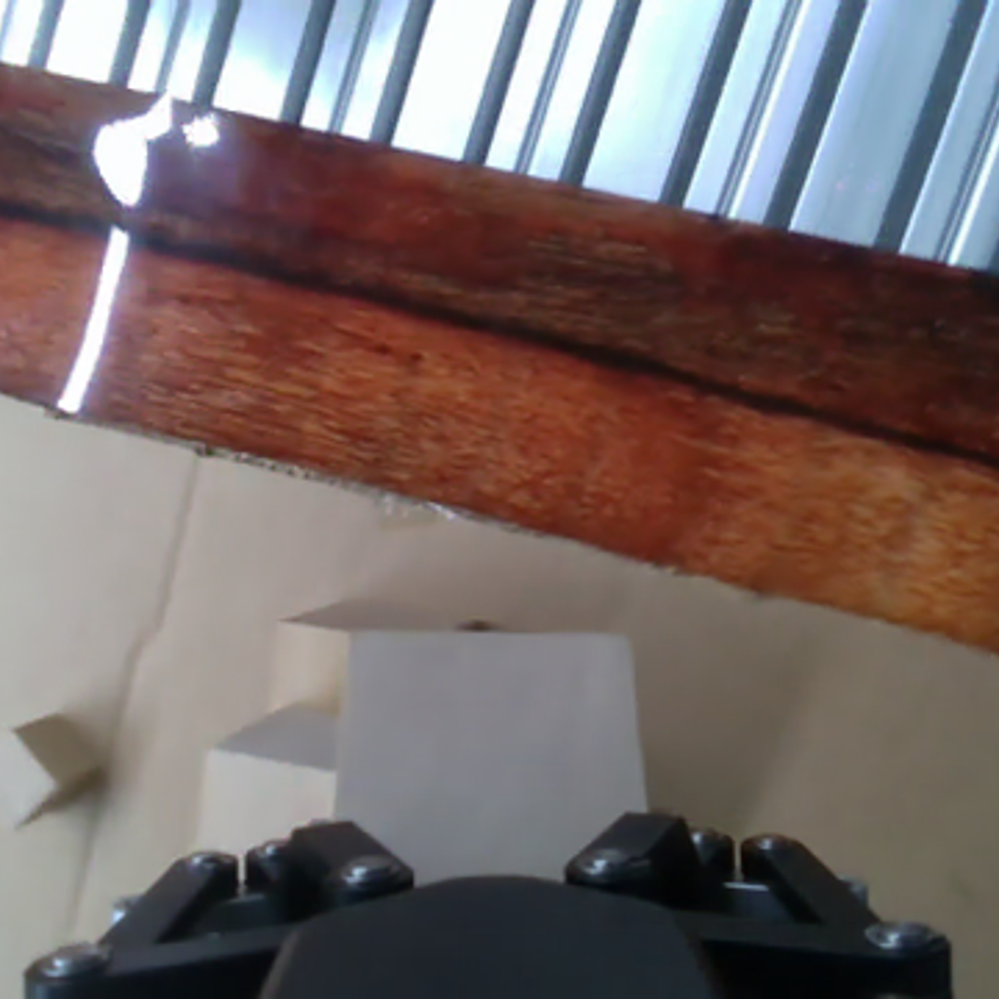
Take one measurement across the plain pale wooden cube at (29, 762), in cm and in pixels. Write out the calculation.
Real span ≈ 3.6 cm
Edges: (7, 733), (61, 804)
Apparent span = √((61 − 7)² + (804 − 733)²) = 89 px
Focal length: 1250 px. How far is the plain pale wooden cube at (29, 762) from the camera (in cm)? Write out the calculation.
Distance from the camera = focal length × real span ÷ apparent span = 1250 × 3.6 ÷ 89 = 50.6 cm
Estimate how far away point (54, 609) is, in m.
0.534
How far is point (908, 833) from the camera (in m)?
0.453
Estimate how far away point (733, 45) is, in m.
0.468
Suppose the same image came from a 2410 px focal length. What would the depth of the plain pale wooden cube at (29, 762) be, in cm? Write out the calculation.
Distance from the camera = focal length × real span ÷ apparent span = 2410 × 3.6 ÷ 89 = 97.5 cm
